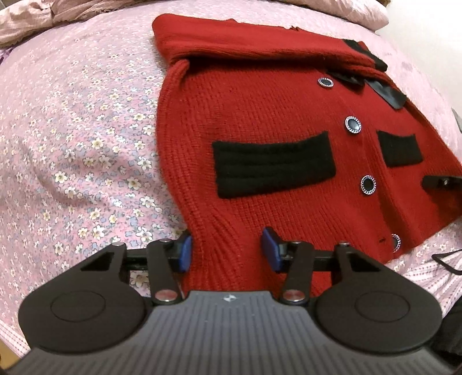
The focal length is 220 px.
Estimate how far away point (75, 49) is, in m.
0.264
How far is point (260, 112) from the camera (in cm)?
19.8
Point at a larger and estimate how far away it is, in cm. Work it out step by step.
Pixel: (274, 167)
Edge pixels: (272, 143), (277, 191)
Size in the image = √((277 − 272)² + (191 − 143)²) = 48 px
Physical size ≈ 4.2 cm
Depth = focal length × physical size / size in the image = 220 × 4.2 / 48 = 19.2 cm
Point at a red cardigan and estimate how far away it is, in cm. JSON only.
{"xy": [274, 121], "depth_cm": 19.7}
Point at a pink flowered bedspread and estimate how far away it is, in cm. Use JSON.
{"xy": [81, 130], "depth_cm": 16.1}
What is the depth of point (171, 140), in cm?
16.5
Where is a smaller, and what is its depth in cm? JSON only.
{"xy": [400, 150], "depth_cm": 22.1}
